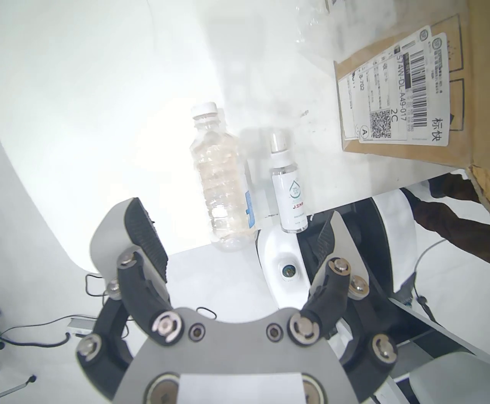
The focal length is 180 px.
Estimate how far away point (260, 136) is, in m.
0.25
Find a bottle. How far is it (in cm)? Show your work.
Location: (218, 162)
Endpoints: (205, 103), (239, 249)
Size in pixels = sqrt((239 - 205)^2 + (249 - 103)^2) = 150 px
Physical size ≈ 18.7 cm
Distance from the camera = focal length * physical size / size in pixels = 180 * 18.7 / 150 = 22.4 cm
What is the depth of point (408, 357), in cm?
48.5
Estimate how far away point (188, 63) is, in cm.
21.9
